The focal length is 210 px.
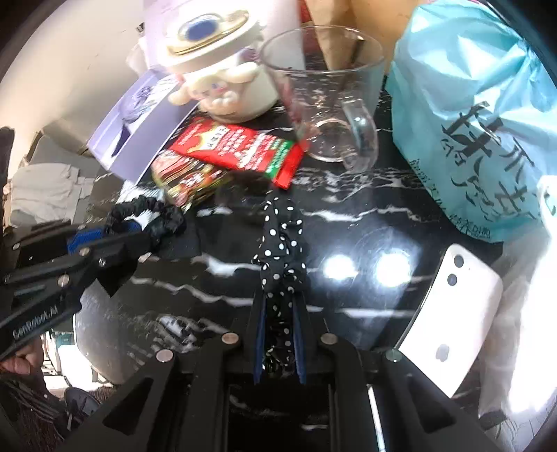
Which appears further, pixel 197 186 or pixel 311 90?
pixel 197 186

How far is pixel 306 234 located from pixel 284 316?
0.292 feet

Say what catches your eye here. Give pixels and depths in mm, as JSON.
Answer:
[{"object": "black polka-dot scrunchie", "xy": [282, 240], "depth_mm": 126}, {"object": "white phone", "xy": [452, 320], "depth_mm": 104}]

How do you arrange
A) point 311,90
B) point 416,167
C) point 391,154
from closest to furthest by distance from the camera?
point 311,90 < point 416,167 < point 391,154

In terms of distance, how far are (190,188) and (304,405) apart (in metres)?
0.23

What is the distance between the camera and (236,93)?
6.62 inches

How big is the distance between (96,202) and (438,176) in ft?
1.70

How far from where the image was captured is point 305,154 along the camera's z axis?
0.682 ft

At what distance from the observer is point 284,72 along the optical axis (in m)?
0.10

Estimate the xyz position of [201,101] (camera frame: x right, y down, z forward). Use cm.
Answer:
(-7.8, -14.1, 17.6)

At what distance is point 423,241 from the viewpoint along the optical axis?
0.16 m

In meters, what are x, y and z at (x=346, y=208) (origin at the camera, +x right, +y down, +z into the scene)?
(0.063, -0.028, 0.184)

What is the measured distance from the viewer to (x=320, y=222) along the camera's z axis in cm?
18.8

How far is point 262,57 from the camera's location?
0.11 metres

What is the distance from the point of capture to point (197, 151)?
0.20 m

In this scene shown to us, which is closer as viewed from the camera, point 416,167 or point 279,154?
point 416,167

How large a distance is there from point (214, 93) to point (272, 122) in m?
0.09

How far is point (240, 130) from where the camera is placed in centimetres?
20.7
